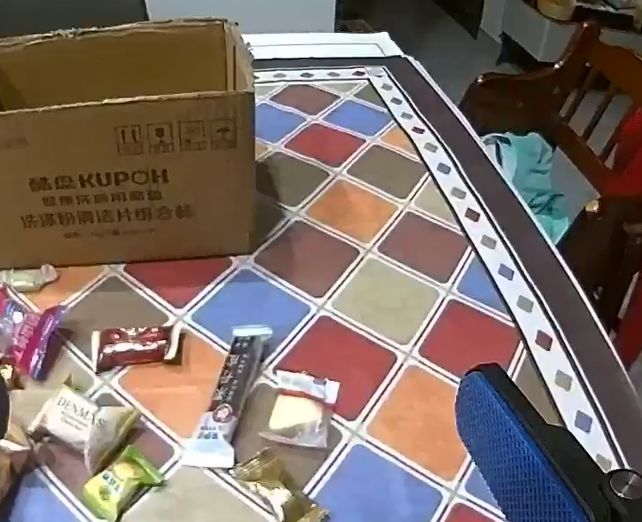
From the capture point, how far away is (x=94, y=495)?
0.930 feet

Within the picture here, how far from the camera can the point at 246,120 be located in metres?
0.351

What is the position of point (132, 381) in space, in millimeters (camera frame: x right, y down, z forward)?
(-125, 84, 350)

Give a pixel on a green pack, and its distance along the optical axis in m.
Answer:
(123, 482), 0.284 m

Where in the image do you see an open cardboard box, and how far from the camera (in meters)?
(101, 152), 0.342 meters

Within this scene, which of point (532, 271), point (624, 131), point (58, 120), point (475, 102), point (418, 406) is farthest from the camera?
point (475, 102)

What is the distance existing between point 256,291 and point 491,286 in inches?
7.63

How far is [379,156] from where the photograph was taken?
0.565 metres

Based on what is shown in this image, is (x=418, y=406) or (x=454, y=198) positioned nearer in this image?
(x=418, y=406)

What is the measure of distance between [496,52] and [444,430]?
2.662 metres

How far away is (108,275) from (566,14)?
228.6 centimetres

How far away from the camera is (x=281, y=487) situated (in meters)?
0.300

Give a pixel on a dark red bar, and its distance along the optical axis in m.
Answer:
(137, 349), 0.351 m

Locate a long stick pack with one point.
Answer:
(231,396)

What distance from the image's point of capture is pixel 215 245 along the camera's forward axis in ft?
1.401

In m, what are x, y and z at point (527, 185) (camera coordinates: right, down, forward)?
(0.326, -0.110, 0.811)

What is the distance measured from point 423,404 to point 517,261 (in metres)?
0.178

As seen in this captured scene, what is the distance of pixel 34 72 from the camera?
420 millimetres

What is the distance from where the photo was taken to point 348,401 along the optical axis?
1.174 ft

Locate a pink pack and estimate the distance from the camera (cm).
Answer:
(12, 330), 33.3 cm

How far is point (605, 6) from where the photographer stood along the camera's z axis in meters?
2.057

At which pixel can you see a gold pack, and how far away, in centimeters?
(280, 494), 29.8 centimeters

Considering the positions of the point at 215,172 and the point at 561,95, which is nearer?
the point at 215,172
